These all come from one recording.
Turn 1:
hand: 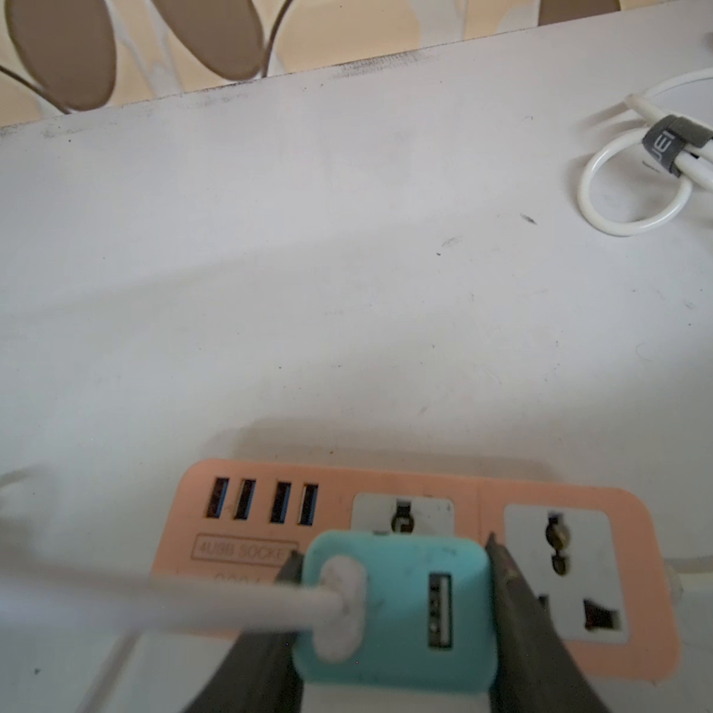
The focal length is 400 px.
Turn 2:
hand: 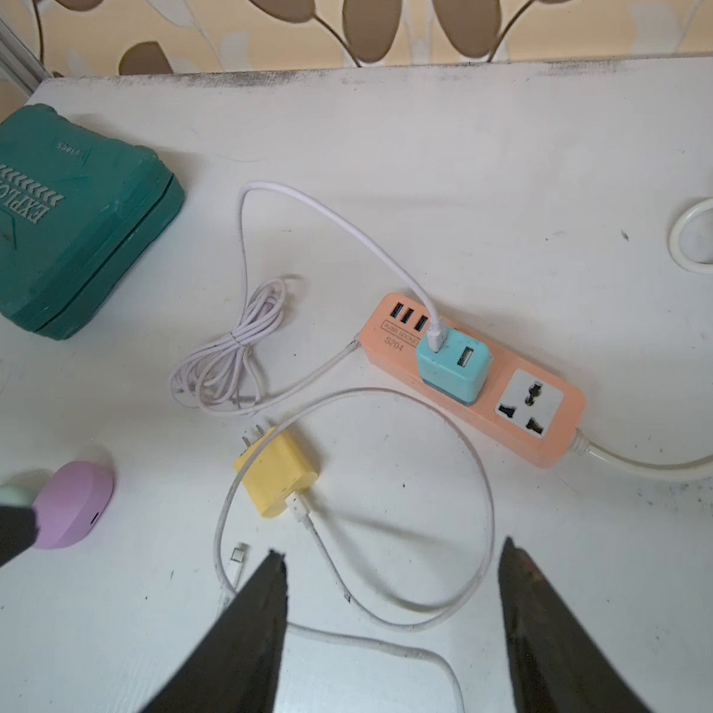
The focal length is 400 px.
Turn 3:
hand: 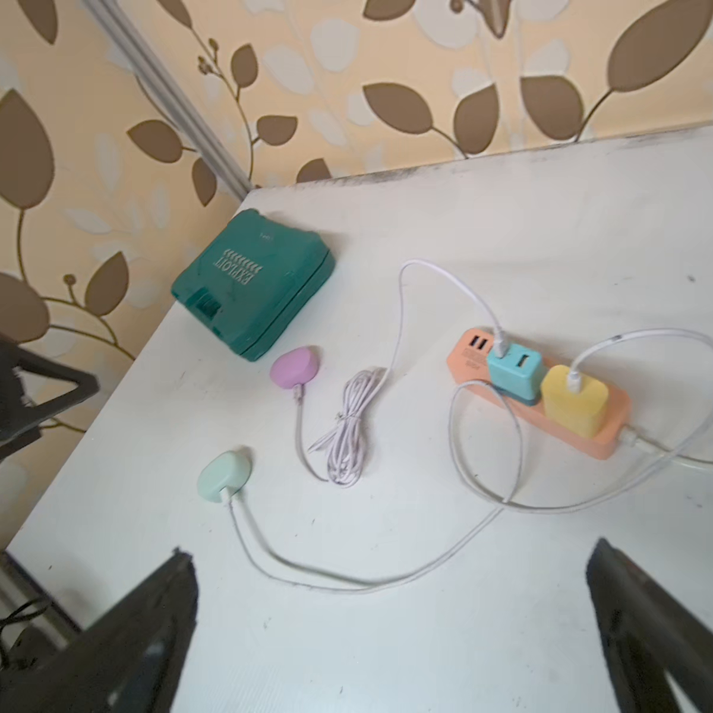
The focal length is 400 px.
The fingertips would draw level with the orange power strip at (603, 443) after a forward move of 184 mm.
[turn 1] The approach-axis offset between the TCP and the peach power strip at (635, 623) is 11 mm.
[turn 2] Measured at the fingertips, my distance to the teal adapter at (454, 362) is 151 mm.
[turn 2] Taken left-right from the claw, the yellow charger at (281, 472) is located 76 mm to the left.
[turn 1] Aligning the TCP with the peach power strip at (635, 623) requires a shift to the right.
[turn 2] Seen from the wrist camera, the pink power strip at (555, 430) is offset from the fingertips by 104 mm to the right.
